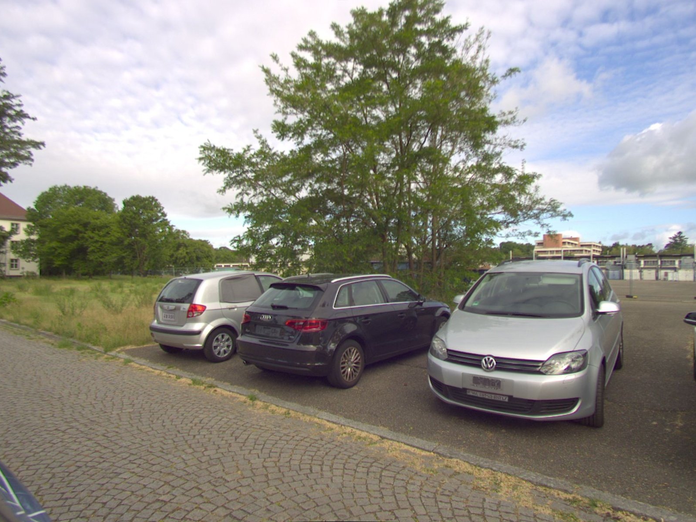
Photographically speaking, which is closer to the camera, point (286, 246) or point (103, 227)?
point (286, 246)

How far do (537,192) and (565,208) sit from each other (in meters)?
1.36

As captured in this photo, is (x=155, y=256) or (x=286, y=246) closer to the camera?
(x=286, y=246)

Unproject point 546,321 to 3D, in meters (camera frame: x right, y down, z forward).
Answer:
(2.03, 0.60, 4.47)

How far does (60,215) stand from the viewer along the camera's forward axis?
2580 inches

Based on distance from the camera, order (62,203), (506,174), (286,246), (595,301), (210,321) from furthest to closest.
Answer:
(62,203)
(506,174)
(286,246)
(210,321)
(595,301)

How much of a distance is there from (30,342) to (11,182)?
188 ft

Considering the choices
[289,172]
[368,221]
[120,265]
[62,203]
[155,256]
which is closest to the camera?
[289,172]

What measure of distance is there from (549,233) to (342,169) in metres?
8.33

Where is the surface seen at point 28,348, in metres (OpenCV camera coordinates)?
(-6.65, 1.76, 8.97)

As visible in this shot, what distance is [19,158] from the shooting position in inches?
2061

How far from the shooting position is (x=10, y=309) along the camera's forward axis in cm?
1537

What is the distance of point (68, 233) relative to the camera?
206ft

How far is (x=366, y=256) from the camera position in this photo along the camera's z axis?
1231 centimetres

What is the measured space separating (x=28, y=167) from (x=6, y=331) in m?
58.4

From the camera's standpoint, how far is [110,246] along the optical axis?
60.4 m

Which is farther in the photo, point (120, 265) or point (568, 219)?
point (120, 265)

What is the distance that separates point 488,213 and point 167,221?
55890 millimetres

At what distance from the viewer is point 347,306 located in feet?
19.0

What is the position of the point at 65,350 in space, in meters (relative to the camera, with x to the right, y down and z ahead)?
(-5.78, 1.78, 8.84)

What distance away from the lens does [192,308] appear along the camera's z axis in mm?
7195

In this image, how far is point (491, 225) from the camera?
37.9 feet

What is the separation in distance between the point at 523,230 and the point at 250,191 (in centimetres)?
895
